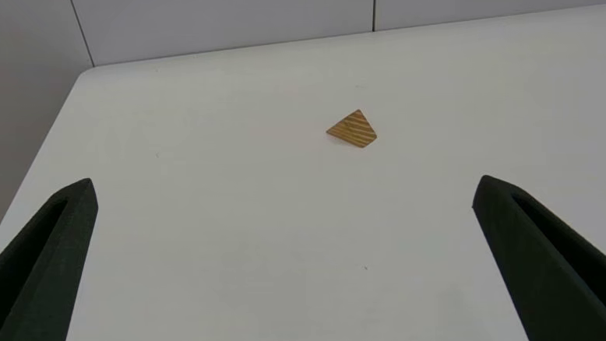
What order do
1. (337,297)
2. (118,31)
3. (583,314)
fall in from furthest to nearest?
(118,31), (337,297), (583,314)

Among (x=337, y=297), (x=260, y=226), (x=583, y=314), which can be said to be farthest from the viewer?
(x=260, y=226)

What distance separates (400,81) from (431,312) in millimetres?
337

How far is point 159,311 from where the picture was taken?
0.351 meters

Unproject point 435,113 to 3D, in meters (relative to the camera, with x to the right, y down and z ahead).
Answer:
(0.136, -0.059, 0.549)

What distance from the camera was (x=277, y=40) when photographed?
0.729m

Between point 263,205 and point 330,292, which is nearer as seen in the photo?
point 330,292

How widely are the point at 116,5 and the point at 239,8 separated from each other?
165mm

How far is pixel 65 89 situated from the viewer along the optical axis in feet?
2.409

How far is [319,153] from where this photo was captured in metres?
0.502

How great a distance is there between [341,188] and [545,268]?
35.7 centimetres

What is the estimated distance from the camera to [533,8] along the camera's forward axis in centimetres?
74.6

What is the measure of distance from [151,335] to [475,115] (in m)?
0.388

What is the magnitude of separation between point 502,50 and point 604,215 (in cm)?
30.7

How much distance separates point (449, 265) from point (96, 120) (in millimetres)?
431

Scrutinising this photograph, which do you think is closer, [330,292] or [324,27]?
[330,292]

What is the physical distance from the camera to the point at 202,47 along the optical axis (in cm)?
72.3

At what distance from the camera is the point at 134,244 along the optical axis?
40.9cm

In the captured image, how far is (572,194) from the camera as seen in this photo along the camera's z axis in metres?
0.434

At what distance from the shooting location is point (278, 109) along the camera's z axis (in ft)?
1.895

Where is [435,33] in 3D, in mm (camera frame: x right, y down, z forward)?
(175, -182, 714)

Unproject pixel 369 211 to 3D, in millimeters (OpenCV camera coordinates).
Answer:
(55, 35, 429)

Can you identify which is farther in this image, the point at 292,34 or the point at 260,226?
the point at 292,34
